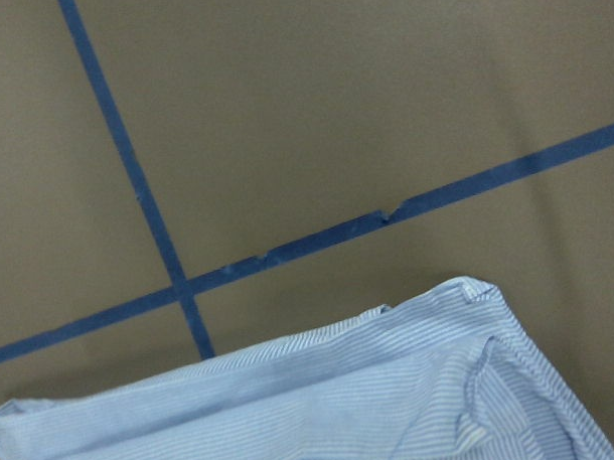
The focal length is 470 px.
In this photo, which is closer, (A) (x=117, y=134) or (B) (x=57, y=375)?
(A) (x=117, y=134)

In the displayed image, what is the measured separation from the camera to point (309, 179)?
9.58 inches

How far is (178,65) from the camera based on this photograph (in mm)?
254

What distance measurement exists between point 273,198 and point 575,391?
0.178 meters

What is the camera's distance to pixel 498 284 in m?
0.228

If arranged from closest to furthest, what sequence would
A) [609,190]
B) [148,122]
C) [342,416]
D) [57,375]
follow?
[609,190]
[342,416]
[148,122]
[57,375]

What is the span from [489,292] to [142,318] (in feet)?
0.628

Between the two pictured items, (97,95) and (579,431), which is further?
(97,95)

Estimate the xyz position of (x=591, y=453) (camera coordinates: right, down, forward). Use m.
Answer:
(0.134, 0.105, 0.216)

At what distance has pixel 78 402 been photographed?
27.2cm

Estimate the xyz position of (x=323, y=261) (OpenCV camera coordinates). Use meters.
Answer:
(0.009, 0.017, 0.246)

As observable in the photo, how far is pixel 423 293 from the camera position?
0.236m

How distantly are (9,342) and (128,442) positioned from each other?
0.328ft

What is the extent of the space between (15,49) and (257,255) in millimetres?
188

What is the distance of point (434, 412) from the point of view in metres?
0.226

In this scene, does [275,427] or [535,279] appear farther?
[275,427]

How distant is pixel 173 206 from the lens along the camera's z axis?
26.1cm

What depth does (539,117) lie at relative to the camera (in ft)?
0.707

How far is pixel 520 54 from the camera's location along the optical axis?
21.4 centimetres

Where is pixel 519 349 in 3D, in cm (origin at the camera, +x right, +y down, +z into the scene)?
(10.3, 5.8, 22.3)

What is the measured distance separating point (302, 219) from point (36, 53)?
18.4 centimetres

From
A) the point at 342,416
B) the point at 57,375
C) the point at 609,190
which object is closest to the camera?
the point at 609,190

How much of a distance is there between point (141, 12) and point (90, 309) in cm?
17.2
